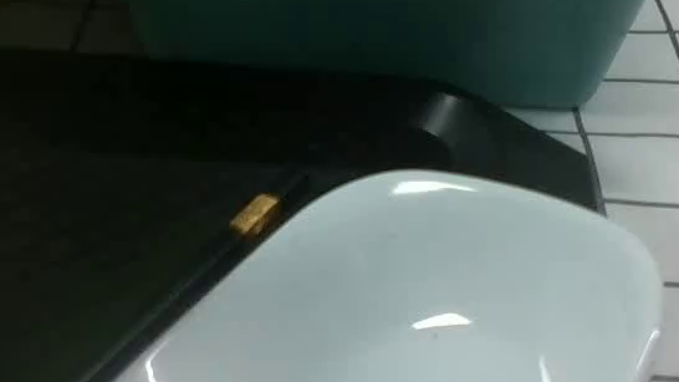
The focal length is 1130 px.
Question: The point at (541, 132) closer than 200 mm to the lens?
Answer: No.

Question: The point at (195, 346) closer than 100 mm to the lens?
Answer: No.

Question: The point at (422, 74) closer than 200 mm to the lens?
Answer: No.

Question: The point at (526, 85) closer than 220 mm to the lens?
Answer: No.

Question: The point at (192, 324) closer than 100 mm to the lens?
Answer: No.

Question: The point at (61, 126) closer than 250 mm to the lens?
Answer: No.

